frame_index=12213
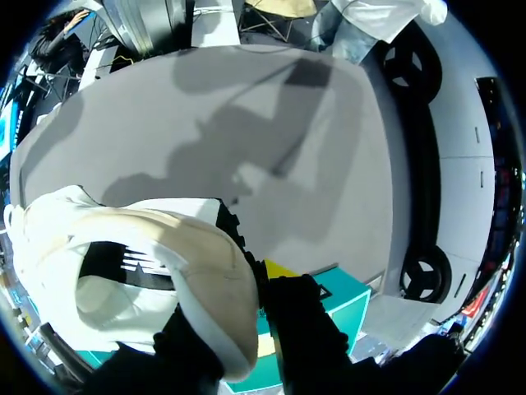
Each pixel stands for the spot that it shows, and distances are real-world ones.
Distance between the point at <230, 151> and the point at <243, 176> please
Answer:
The point at <243, 176> lies at a distance from the point at <230, 151> of about 5.6 cm.
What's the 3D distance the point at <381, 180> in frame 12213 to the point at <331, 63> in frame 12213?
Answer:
A straight line from the point at <381, 180> in frame 12213 to the point at <331, 63> in frame 12213 would be 40.0 cm long.
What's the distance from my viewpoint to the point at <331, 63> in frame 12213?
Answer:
The distance between the lens and the point at <331, 63> in frame 12213 is 38.0 cm.
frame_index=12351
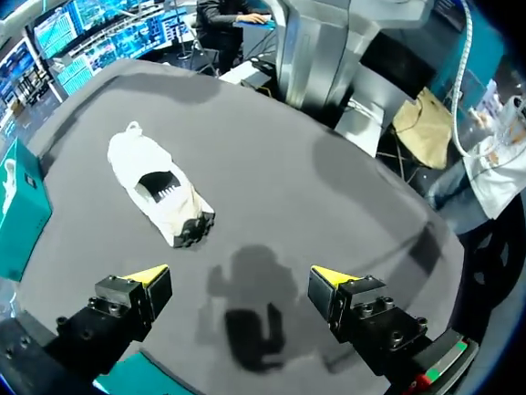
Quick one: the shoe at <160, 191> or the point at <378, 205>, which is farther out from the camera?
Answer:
Given the point at <378, 205> and the shoe at <160, 191>, the farther one from the lens is the point at <378, 205>.
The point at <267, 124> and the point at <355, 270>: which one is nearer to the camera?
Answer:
The point at <267, 124> and the point at <355, 270> differ in depth, and the closer of them is the point at <355, 270>.
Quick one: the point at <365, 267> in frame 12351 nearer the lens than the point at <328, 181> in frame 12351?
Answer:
Yes.
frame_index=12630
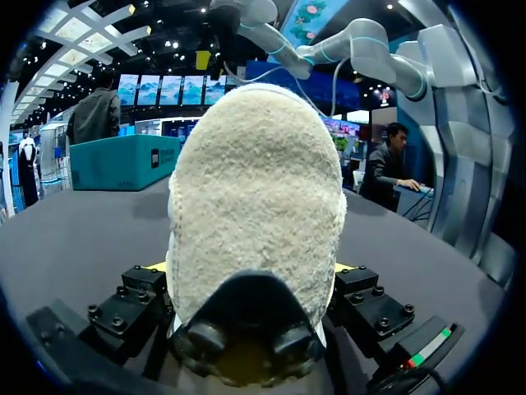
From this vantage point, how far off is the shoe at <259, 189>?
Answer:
The shoe at <259, 189> appears at a camera distance of 5.4 cm.
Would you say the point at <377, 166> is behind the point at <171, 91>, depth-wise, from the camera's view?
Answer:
No.
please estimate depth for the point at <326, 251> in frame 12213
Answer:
The depth of the point at <326, 251> in frame 12213 is 40.7 cm.
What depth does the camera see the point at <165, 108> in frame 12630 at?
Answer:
By my estimate, the point at <165, 108> in frame 12630 is 424.8 cm from the camera.
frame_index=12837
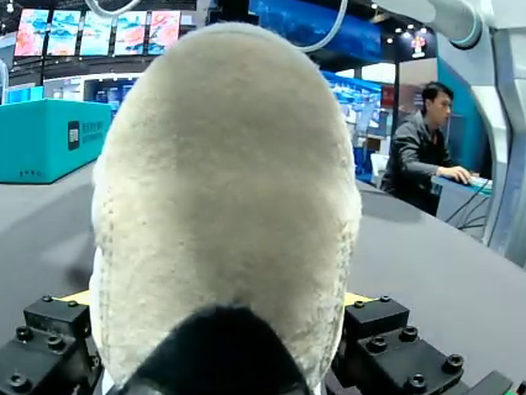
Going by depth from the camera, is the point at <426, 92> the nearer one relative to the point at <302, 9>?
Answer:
Yes.
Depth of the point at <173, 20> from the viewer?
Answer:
The photo places the point at <173, 20> at a depth of 402.6 cm.
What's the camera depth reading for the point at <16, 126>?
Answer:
The point at <16, 126> appears at a camera distance of 26.4 cm.
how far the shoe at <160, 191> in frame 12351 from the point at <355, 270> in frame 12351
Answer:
Measured point to point, the shoe at <160, 191> in frame 12351 and the point at <355, 270> in frame 12351 are 36.3 cm apart.
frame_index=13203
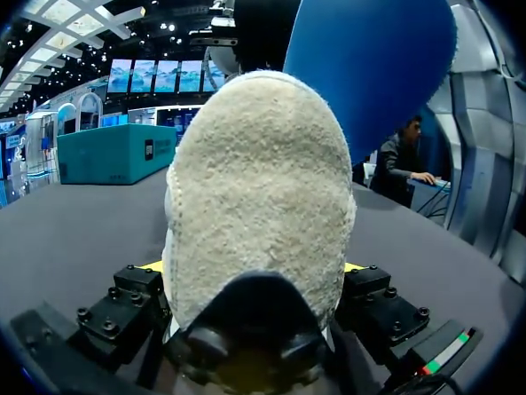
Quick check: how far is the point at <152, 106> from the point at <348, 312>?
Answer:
In the real scene, the point at <152, 106> and the point at <348, 312> are separated by 577.9 cm, point to point.
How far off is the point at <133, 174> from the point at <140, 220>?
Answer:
The segment joining the point at <140, 220> and the point at <133, 174> has a length of 20.5 cm.
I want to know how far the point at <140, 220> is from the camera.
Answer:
From the viewpoint of this photo, the point at <140, 220> is 21.3 cm away.
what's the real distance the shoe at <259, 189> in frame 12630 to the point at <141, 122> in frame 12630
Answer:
In the real scene, the shoe at <259, 189> in frame 12630 and the point at <141, 122> in frame 12630 are separated by 595.7 cm, point to point.
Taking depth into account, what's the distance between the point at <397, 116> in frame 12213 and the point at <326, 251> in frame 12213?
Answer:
distance from the point at <397, 116> in frame 12213 to the point at <326, 251> in frame 12213 is roughly 58.6 cm
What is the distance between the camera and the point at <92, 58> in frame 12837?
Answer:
The point at <92, 58> in frame 12837 lies at roughly 379.8 cm from the camera.
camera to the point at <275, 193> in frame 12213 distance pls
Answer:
The distance between the lens and the point at <275, 193> in frame 12213 is 36.5 cm.
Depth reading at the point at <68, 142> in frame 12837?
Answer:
The camera's distance to the point at <68, 142> in frame 12837 comes out to 37.1 cm.
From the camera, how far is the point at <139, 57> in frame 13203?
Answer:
The camera is separated from the point at <139, 57> in frame 13203 by 338.5 cm.
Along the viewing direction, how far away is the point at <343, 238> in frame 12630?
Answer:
Measured from the camera, the point at <343, 238> in frame 12630 is 21.3 cm away.
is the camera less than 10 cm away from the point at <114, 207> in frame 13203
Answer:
No.
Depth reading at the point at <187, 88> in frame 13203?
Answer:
The point at <187, 88> in frame 13203 is at a depth of 424.2 cm.
